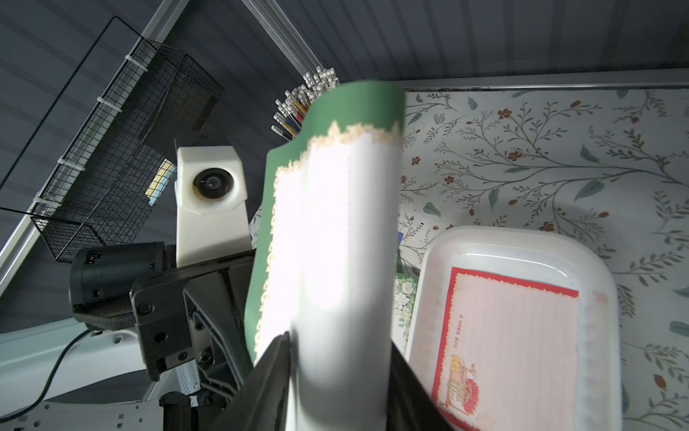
Input: Is it the case that the spot at (255, 272) lies farther from the camera than the spot at (124, 90)? Answer yes or no.
Output: No
Input: Report the depth value at the spot at (615, 393). Tell me briefly.
Output: The depth is 22.2 cm.
Input: Which is closer: the spot at (262, 21), the spot at (350, 300)? Tell me briefly.
Output: I'd say the spot at (350, 300).
Input: Now find how far the spot at (393, 32) is from the spot at (615, 393). Tell me briefly.
Output: Around 55.2 cm, point to point.
Input: Depth reading at the spot at (393, 32)? Tell me briefly.
Output: Somewhere near 46.3 cm.
Input: Estimate how far the spot at (255, 272) lies from the spot at (350, 300) in the physical scene. Tell me briefly.
Output: It comes to 6.8 cm.
